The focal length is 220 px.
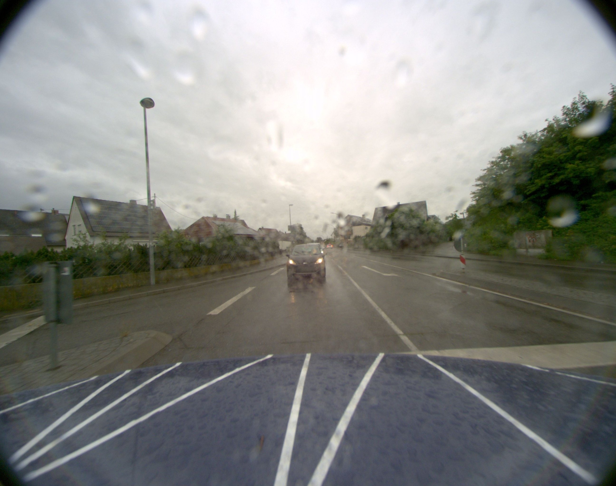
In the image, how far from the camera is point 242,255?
47.6ft

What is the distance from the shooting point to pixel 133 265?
925 cm

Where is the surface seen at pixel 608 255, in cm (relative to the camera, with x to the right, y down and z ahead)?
(1362, 46, 985)

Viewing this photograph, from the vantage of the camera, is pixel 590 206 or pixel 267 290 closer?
pixel 267 290

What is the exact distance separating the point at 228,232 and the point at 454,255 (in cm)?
1623

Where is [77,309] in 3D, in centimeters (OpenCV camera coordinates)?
(-719, 199, 671)

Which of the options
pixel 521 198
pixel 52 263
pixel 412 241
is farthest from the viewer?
pixel 412 241

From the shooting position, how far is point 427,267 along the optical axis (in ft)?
40.6

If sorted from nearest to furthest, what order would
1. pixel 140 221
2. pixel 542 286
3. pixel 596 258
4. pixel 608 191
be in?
pixel 542 286 < pixel 596 258 < pixel 608 191 < pixel 140 221

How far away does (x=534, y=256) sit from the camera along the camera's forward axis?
13.2 metres

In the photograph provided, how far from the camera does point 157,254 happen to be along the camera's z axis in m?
10.2

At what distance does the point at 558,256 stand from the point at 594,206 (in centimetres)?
368

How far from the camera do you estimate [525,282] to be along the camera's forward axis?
7.60 metres

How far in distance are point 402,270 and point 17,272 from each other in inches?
591

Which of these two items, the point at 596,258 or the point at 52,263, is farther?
the point at 596,258

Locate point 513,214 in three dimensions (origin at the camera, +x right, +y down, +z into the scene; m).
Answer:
(15.18, -2.29, 16.07)

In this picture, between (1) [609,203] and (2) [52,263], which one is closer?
(2) [52,263]

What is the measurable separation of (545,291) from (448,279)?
8.35 feet

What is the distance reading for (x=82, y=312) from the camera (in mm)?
6666

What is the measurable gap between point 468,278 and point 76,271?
47.6 feet

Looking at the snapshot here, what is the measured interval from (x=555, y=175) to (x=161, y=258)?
934 inches

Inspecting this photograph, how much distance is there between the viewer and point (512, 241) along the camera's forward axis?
48.9 ft

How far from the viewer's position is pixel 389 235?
1158 inches
